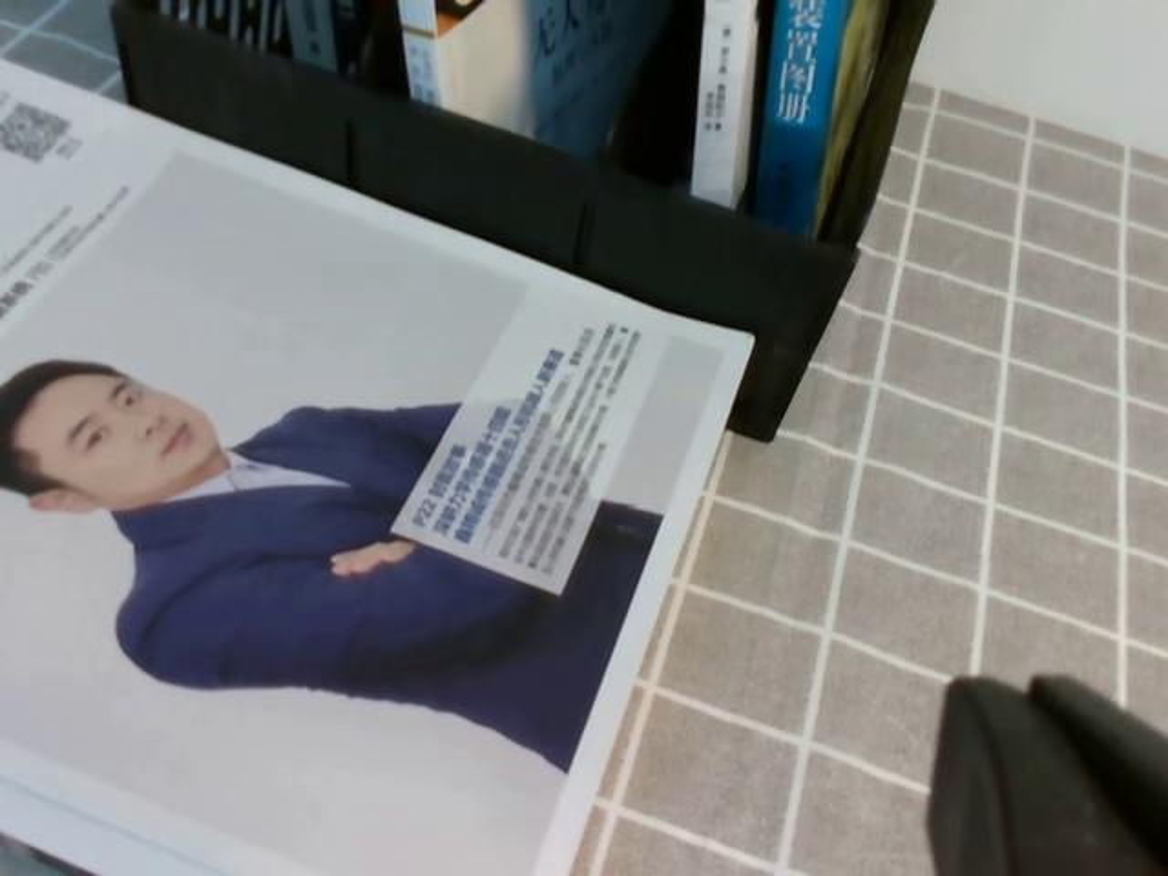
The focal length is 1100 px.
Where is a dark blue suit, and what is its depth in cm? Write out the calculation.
Location: (238, 603)
Edges: (147, 508), (625, 613)
Apparent size = sqrt((625 - 147)^2 + (613 - 508)^2) = 489 px
Actual size: about 13.4 cm
Distance = focal length * actual size / apparent size = 1100 * 13.4 / 489 = 30.1 cm
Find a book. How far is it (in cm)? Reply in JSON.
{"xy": [354, 473], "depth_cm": 32.0}
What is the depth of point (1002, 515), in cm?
40.5
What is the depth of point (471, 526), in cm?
31.5
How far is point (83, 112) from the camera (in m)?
0.38
